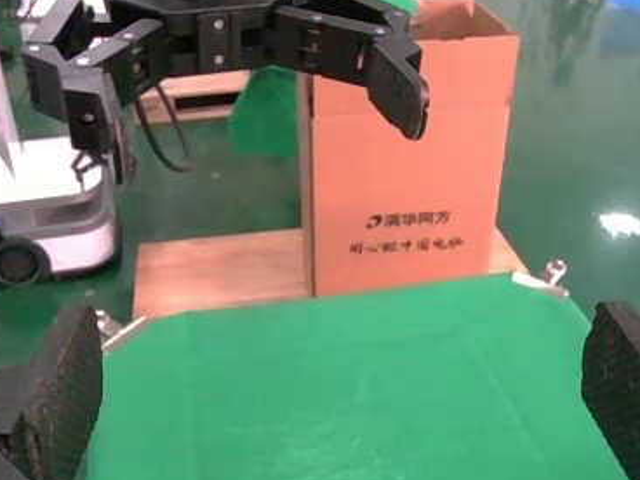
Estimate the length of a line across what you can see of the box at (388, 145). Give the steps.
Actual span ≈ 37.9 cm
Edges: (307, 149), (505, 141)
Span in the image = sqrt((505 - 307)^2 + (149 - 141)^2) = 198 px
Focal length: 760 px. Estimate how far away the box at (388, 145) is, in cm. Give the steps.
Distance = focal length * actual span / span in the image = 760 * 37.9 / 198 = 145.5 cm
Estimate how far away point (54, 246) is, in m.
2.100
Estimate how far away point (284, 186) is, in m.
2.507
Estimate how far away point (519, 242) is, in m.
2.085
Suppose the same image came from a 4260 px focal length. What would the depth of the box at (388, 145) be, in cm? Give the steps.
Distance = focal length * actual span / span in the image = 4260 * 37.9 / 198 = 815.4 cm
